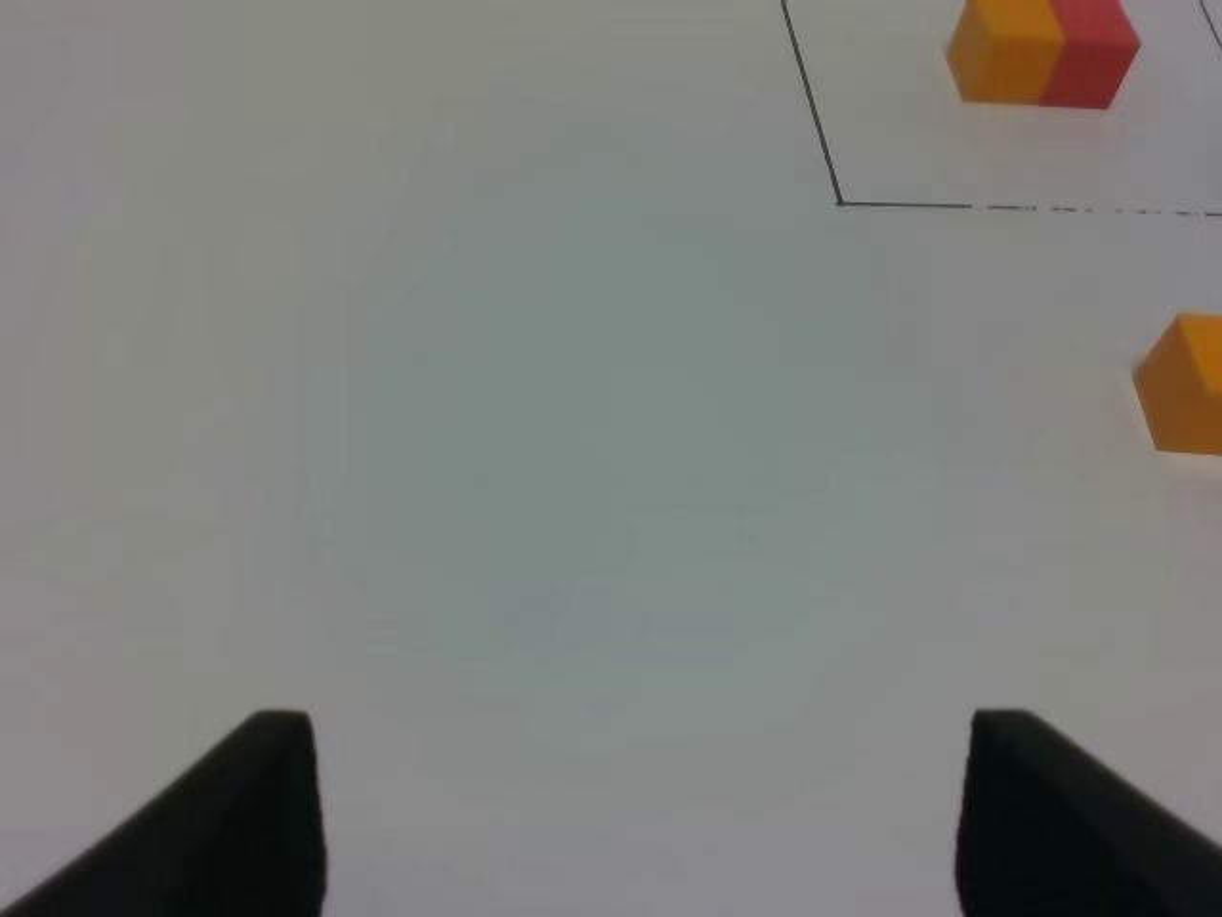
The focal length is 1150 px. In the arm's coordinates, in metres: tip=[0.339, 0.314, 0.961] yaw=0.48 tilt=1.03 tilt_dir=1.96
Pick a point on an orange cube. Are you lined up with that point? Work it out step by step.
Orange cube: pixel (1182, 383)
Where the gripper would land if it went straight down: below the image
Offset right in the image ≈ 0.251 m
Offset up in the image ≈ 0.241 m
Image right, in the arm's axes = (cos(yaw), sin(yaw)) = (cos(0.48), sin(0.48)) = (0.887, 0.462)
Image up, in the arm's axes = (-sin(yaw), cos(yaw)) = (-0.462, 0.887)
Move = offset right × image right + offset up × image up = 0.251 × (0.887, 0.462) + 0.241 × (-0.462, 0.887) = (0.111, 0.330) m
Goal = tip + move = (0.339, 0.314) + (0.111, 0.330) = (0.450, 0.644) m
Length of the move = √(0.111² + 0.330²) = 0.348 m
Lined up (within 0.02 m)? 0.348 ≥ 0.02, so no
